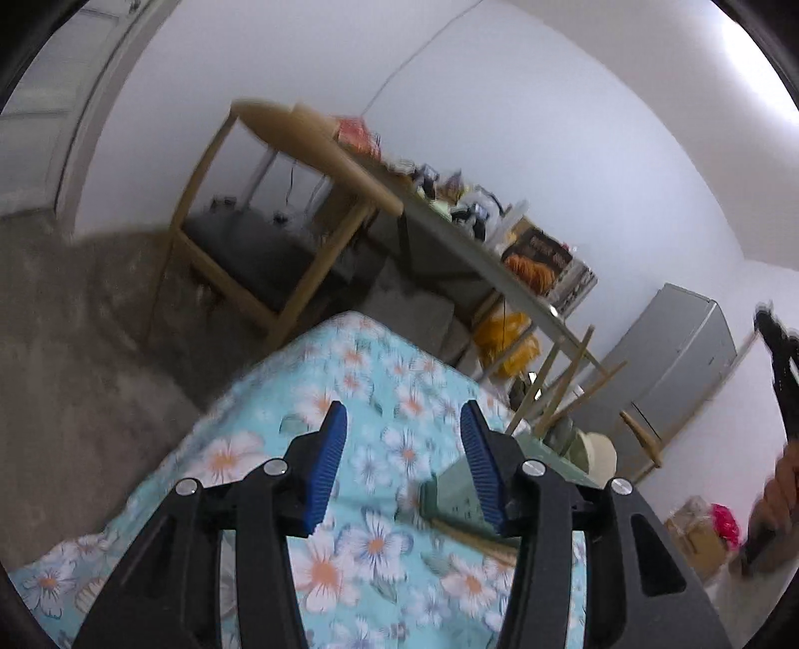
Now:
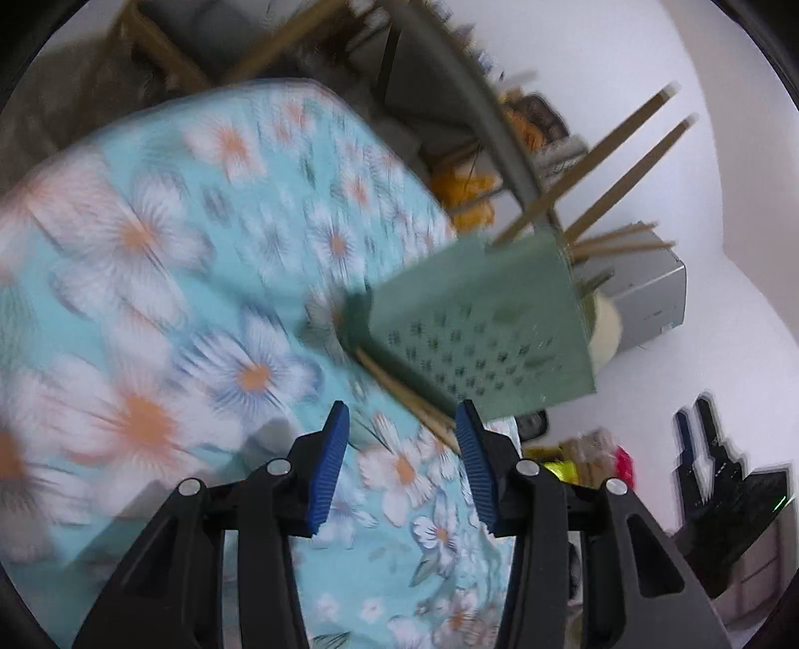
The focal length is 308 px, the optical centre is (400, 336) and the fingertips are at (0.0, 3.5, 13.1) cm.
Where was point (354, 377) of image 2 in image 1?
[433, 536]
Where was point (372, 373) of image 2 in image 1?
[446, 531]
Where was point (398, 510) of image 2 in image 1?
[471, 608]
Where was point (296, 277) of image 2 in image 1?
[388, 486]
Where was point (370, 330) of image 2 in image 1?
[438, 505]
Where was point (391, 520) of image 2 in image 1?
[466, 614]
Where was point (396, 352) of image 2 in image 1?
[458, 515]
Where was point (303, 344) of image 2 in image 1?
[399, 523]
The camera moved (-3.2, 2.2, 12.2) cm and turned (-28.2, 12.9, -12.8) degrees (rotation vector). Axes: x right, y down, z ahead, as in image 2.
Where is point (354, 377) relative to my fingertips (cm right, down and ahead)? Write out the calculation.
In image 1: (433, 536)
Lens distortion: too large to triangulate
Depth ≈ 18.2 cm
Right of the camera = (x − centre x) × depth / focal length = (354 − 400) × 18.2 / 308 = -2.7 cm
Down from the camera = (y − centre y) × depth / focal length = (377 − 336) × 18.2 / 308 = 2.4 cm
Offset = (right, down, depth) − fingertips = (-2.7, 2.4, 18.2) − (0.0, 3.5, 13.1) = (-2.7, -1.1, 5.1) cm
Between the fingers? no
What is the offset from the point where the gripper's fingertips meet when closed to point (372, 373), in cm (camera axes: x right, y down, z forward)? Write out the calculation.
In image 1: (446, 531)
Lens distortion: significant, but it mostly cancels in the depth
Without the rotation = (446, 531) rotated by (28.2, -12.9, 12.8) degrees = (352, 356)
Parallax in x = 352 − 372 = -20 px
Pixels from centre = 352 − 400 = -48 px
Depth = (focal length × move right − pixels from centre × move ahead) / parallax = (308 × (-3.2) − (-48) × 12.2) / (-20) = (-985.6 − (-585.6)) / (-20) = -400 / (-20) = 20.0 cm
Right of the camera = (x − centre x) × depth / focal length = (372 − 400) × 20.0 / 308 = -1.8 cm
Down from the camera = (y − centre y) × depth / focal length = (373 − 336) × 20.0 / 308 = 2.4 cm
Offset = (right, down, depth) − fingertips = (-1.8, 2.4, 20.0) − (0.0, 3.5, 13.1) = (-1.8, -1.1, 6.9) cm
Between the fingers? no
